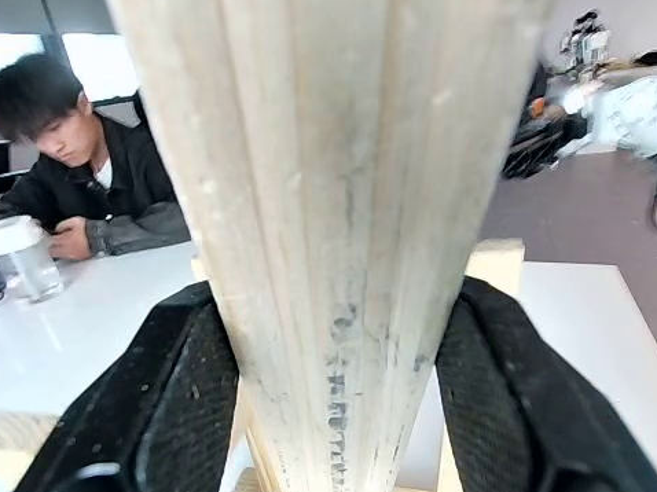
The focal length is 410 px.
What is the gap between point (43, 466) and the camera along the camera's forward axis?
0.05m

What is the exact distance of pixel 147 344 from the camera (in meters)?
0.07

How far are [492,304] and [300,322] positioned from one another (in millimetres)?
33

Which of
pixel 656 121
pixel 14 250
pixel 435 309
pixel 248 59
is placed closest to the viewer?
pixel 248 59

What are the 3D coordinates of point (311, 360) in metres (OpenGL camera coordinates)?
(-0.003, -0.022, -0.077)

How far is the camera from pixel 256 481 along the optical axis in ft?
1.10

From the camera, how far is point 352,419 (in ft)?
0.30

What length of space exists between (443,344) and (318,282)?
3.4 cm

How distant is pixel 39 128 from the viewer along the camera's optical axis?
812 mm

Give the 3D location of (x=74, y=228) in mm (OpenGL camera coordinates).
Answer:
(-527, 35, -861)

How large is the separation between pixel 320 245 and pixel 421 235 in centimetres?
1.5

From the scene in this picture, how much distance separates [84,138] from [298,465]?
959 mm

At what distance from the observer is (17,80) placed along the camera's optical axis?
2.582ft

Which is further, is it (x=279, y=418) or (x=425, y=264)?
(x=279, y=418)

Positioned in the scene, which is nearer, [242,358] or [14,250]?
[242,358]

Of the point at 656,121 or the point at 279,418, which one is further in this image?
the point at 656,121

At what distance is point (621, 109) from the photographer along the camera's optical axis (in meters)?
0.37

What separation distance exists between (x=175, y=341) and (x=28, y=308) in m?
0.83

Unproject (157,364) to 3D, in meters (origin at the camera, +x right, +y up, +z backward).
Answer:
(-0.025, -0.018, -0.061)

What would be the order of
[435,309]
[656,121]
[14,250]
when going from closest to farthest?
[435,309]
[656,121]
[14,250]

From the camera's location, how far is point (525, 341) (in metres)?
0.06

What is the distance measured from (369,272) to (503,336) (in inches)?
0.90

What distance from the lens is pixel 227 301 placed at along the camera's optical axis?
69mm
